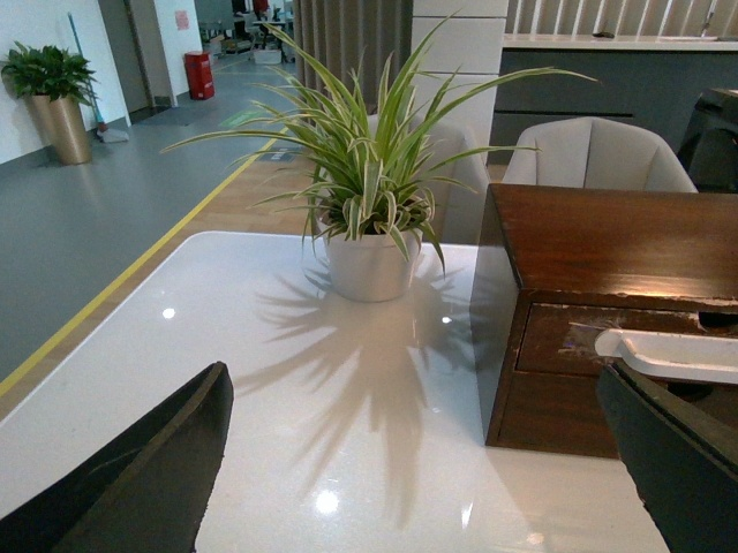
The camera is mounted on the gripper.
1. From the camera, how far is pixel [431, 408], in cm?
55.1 centimeters
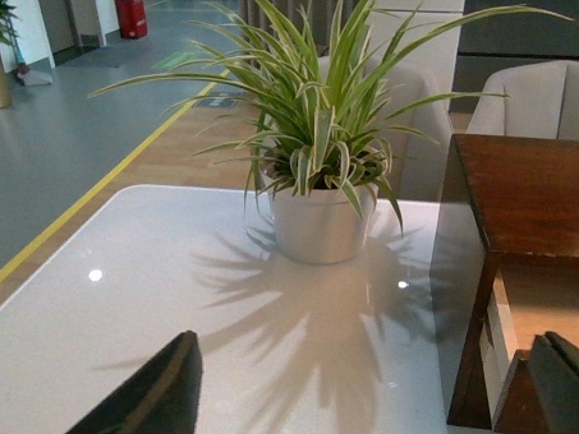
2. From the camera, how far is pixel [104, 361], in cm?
57.7 centimeters
